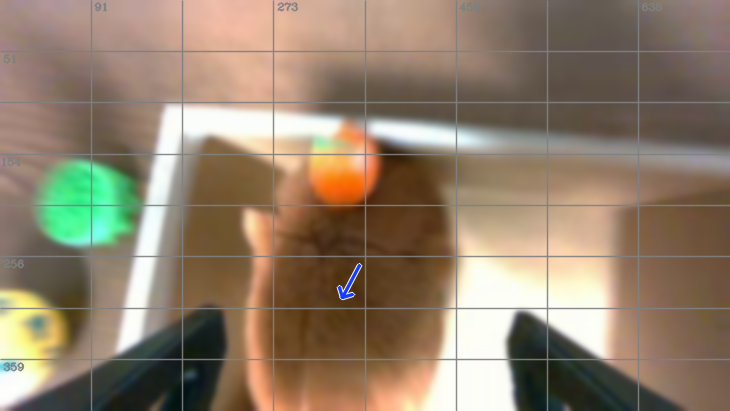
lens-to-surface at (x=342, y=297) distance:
0.110m.
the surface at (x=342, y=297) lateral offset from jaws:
0.006m left.
